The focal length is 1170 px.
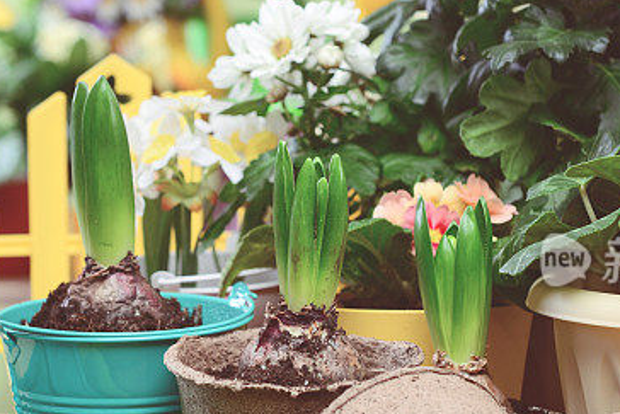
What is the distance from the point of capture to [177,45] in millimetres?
2037

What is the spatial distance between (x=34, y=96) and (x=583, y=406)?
4.14 feet

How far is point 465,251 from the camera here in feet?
2.53

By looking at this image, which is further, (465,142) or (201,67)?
(201,67)

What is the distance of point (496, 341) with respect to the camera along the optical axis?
2.99 ft

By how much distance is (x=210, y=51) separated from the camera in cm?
202

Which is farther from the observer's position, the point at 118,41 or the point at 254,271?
the point at 118,41

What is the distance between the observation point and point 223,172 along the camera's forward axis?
108 centimetres

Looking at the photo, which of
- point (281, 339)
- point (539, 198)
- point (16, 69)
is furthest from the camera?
point (16, 69)

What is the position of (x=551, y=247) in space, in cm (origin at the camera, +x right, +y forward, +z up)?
(16, 78, -3)

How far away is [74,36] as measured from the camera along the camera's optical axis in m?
1.89

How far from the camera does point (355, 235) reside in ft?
2.92

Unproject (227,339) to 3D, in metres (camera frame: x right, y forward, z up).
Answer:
(-0.06, 0.82, -0.09)

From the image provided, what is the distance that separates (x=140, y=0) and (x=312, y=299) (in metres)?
1.31

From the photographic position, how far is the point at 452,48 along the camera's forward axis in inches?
38.9

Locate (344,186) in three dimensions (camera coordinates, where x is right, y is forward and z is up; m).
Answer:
(0.02, 0.77, 0.01)

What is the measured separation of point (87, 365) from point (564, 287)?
1.07 feet

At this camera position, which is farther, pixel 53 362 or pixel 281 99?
pixel 281 99

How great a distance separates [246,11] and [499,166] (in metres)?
1.78

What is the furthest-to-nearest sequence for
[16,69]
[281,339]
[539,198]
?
[16,69], [539,198], [281,339]

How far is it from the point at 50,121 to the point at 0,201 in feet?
1.41

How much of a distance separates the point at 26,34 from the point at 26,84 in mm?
121

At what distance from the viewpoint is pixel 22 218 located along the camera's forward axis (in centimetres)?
177
